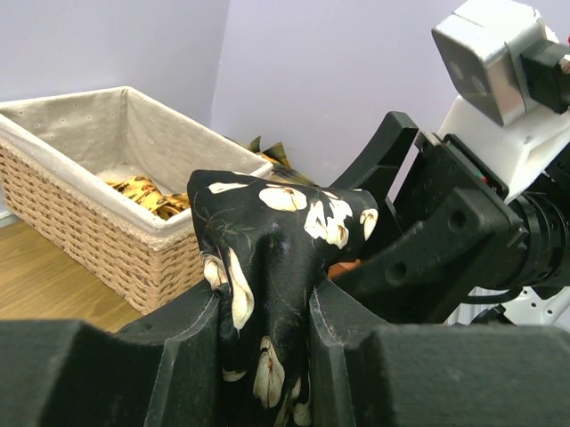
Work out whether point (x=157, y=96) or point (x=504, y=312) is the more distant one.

point (x=157, y=96)

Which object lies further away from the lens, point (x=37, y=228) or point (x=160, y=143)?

point (x=160, y=143)

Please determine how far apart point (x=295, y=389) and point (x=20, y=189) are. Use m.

0.607 m

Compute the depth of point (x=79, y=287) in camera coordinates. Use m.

0.505 m

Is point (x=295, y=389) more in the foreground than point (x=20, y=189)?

yes

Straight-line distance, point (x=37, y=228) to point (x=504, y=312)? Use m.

0.718 m

